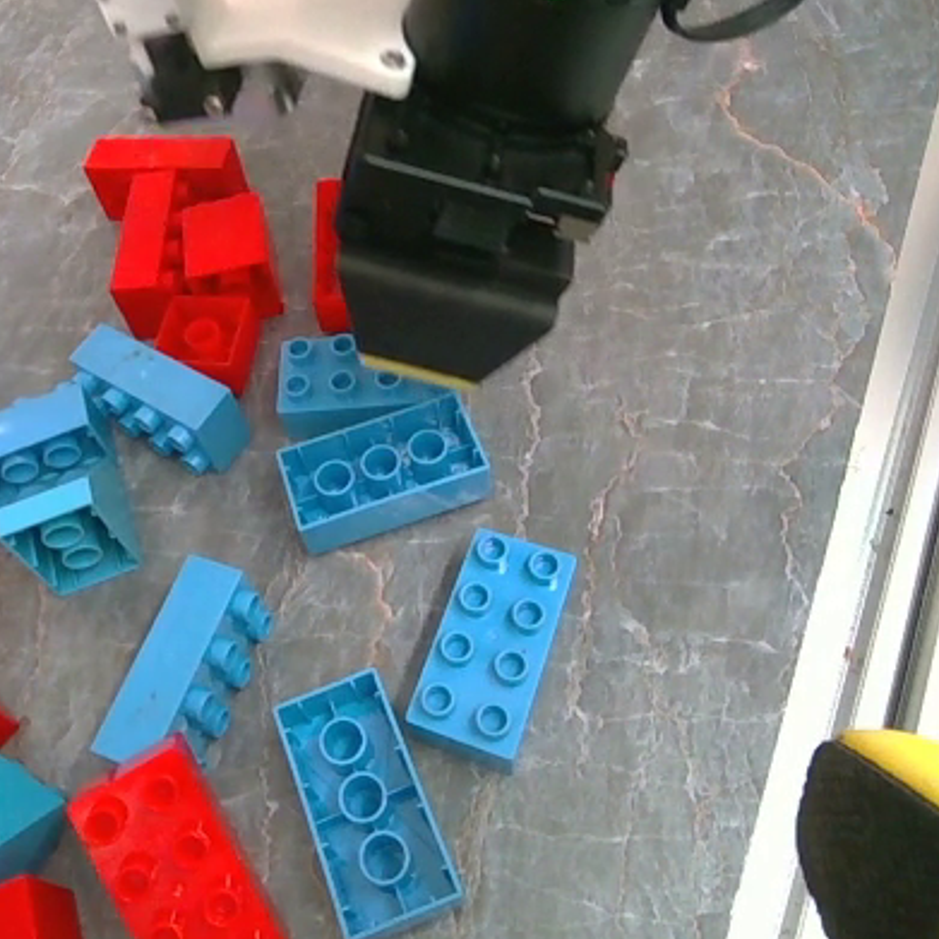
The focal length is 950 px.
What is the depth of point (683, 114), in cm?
40.1
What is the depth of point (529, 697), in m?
0.261
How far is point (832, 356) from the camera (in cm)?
32.5
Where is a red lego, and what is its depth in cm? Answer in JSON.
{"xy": [166, 856], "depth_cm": 23.7}
